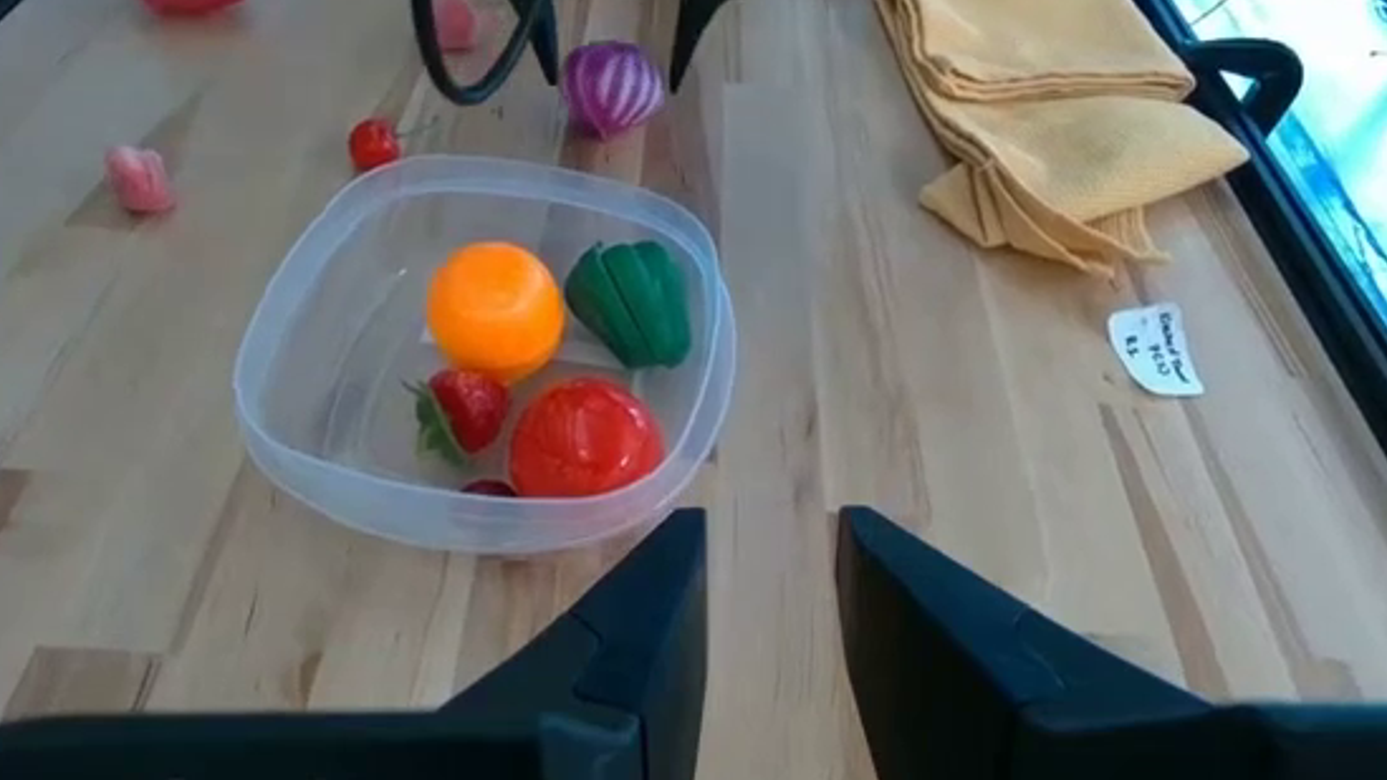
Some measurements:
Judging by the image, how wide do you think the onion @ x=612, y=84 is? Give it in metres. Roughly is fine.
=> 0.05 metres
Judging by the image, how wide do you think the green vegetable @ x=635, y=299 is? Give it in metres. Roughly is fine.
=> 0.05 metres
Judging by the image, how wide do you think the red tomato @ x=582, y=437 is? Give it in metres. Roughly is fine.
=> 0.05 metres
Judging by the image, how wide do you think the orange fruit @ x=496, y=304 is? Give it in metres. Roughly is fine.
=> 0.05 metres
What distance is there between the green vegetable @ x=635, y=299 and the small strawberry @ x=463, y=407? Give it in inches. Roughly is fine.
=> 3 inches
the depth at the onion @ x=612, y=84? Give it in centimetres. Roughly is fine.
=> 43 centimetres
